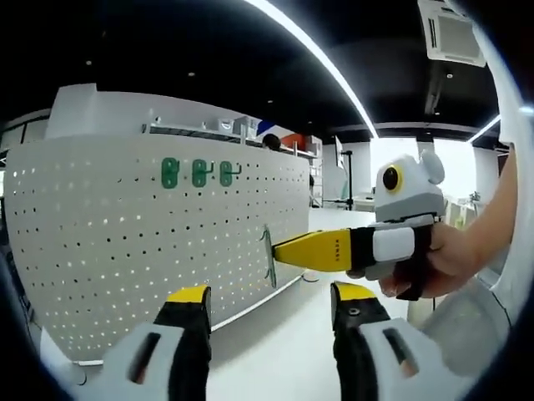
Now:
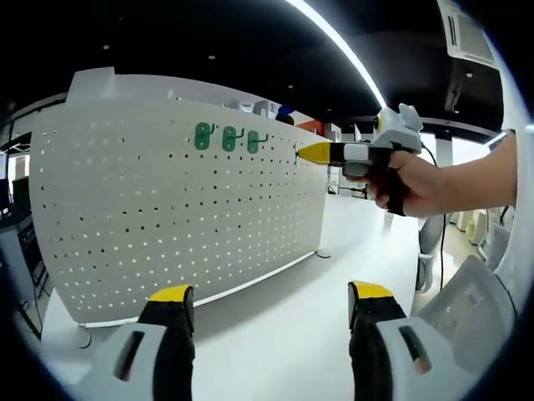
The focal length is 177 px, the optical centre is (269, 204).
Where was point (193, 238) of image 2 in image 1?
[170, 280]
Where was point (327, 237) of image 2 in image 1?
hidden
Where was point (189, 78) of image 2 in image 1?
[170, 96]
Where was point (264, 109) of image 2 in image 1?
[244, 125]
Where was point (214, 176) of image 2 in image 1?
[187, 215]
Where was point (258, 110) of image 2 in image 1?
[237, 127]
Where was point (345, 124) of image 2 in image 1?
[325, 136]
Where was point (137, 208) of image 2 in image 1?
[110, 254]
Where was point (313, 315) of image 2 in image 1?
[302, 346]
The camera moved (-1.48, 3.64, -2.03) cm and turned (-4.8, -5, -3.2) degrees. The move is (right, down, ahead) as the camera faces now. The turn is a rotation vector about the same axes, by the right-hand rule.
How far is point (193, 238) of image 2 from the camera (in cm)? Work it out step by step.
Same point in image 1: (170, 280)
Lens distortion: too large to triangulate
Depth by eye ~ 27.7 cm
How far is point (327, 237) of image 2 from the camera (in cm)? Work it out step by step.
Same point in image 1: hidden, so can't triangulate
Depth by eye ~ 70.5 cm
